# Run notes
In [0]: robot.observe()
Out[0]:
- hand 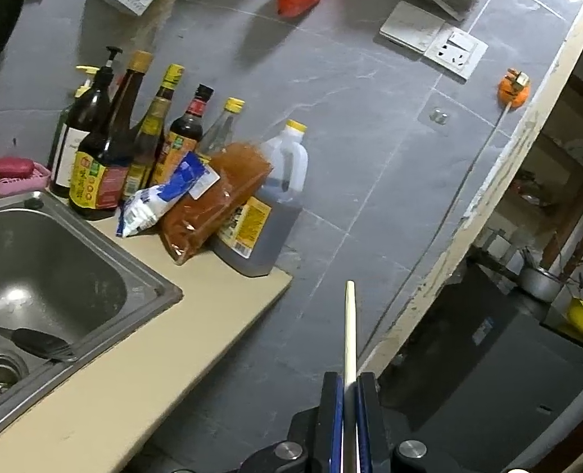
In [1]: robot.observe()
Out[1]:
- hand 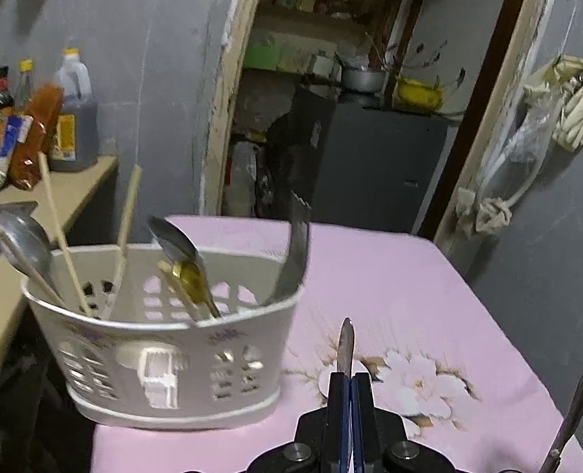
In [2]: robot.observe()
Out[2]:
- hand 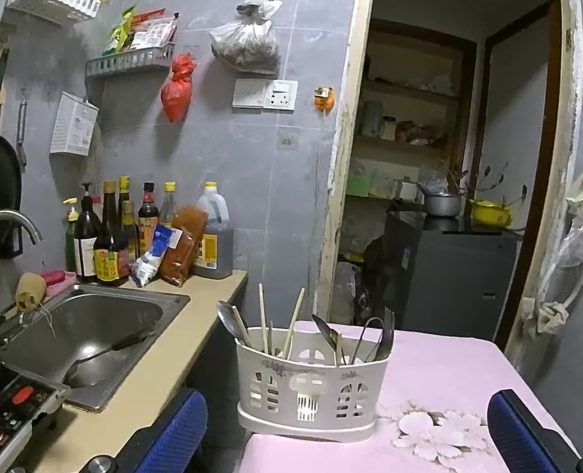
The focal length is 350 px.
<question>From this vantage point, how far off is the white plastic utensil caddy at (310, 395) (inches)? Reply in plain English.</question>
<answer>Approximately 14.6 in.</answer>
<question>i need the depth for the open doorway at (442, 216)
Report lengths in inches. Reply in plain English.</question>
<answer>The open doorway at (442, 216) sits about 62.1 in away.</answer>
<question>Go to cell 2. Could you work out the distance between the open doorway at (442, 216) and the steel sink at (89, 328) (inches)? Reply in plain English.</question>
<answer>Around 60.3 in, point to point.</answer>
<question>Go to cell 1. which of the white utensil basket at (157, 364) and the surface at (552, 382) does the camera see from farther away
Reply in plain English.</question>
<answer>The surface at (552, 382) is the more distant one.</answer>
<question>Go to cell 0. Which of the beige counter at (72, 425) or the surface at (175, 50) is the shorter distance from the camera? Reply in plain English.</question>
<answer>Closer: the beige counter at (72, 425)</answer>
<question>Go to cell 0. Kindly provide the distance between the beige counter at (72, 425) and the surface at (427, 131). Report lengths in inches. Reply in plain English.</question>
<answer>Just about 23.8 in.</answer>
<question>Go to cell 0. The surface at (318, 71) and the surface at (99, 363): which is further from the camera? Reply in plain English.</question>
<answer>The surface at (318, 71) is further.</answer>
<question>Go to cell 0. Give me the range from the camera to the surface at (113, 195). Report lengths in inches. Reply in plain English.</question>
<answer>About 19.9 in from the camera.</answer>
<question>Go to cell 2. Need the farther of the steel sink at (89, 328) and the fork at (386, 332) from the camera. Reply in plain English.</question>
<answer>Looks like the steel sink.</answer>
